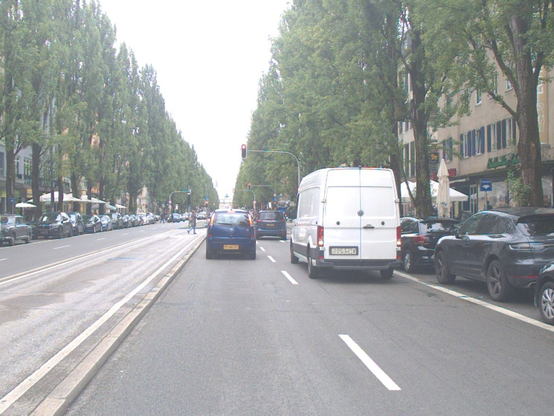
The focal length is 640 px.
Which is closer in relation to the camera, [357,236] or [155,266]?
[357,236]

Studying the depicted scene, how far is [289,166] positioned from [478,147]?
36286mm

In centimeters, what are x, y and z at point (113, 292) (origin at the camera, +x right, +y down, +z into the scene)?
(-291, 143, 1122)

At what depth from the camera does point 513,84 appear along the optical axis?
22.0 meters

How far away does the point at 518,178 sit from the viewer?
21777mm

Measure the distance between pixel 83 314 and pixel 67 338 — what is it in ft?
5.17

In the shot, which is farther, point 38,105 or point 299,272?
point 38,105

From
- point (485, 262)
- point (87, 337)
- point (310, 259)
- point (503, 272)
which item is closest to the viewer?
point (87, 337)

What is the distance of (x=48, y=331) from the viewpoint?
7.49 metres

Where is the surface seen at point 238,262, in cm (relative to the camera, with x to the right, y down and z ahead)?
(-119, 159, 1962)

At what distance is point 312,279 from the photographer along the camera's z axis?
15058mm

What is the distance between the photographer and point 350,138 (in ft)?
127

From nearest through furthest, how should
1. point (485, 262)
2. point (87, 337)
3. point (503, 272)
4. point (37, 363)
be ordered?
point (37, 363) → point (87, 337) → point (503, 272) → point (485, 262)

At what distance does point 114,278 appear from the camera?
44.7ft

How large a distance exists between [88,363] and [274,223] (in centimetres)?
3001

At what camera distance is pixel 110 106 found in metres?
76.1

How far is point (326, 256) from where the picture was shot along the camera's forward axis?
14.3 metres

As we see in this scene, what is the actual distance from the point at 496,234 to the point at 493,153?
30410 mm

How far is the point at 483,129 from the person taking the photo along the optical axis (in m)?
42.0

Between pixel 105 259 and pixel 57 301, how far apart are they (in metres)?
9.27

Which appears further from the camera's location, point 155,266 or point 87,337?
point 155,266

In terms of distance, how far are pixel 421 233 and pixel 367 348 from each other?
9750 millimetres

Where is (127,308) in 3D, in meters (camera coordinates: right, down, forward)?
(-2.24, 1.43, 9.44)
